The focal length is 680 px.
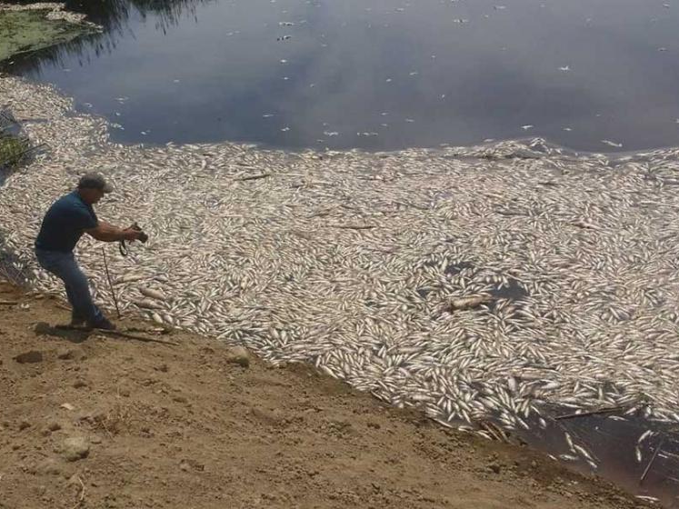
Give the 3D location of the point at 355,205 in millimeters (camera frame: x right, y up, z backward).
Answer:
(264, 785, -11012)

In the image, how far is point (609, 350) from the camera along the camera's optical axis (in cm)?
762

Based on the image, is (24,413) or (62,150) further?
(62,150)

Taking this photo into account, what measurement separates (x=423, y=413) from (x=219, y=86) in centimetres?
1235

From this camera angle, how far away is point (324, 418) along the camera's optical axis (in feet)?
22.5

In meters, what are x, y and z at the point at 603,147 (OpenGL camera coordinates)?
(4.93, 2.00, -12.80)

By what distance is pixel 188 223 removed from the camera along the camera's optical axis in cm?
1076

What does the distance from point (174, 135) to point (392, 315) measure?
8120mm

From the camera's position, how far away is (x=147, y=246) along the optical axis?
400 inches

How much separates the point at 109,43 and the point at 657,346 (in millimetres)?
18988

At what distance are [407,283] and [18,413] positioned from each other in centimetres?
490

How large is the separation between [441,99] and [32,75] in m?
11.3

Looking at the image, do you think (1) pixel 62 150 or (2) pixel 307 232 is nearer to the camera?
(2) pixel 307 232

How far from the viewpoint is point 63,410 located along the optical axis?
19.7 feet

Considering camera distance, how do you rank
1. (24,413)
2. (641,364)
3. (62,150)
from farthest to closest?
(62,150)
(641,364)
(24,413)

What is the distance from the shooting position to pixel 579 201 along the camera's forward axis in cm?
1069

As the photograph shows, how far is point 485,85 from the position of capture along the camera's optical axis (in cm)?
1591

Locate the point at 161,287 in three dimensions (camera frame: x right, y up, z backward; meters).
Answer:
(-2.42, -0.45, -9.22)

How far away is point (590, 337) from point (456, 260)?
221cm

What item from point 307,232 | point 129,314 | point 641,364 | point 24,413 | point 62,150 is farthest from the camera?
point 62,150

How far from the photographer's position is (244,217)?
10.8 meters

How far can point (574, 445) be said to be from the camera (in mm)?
6687

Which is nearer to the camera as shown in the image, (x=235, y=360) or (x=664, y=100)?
(x=235, y=360)
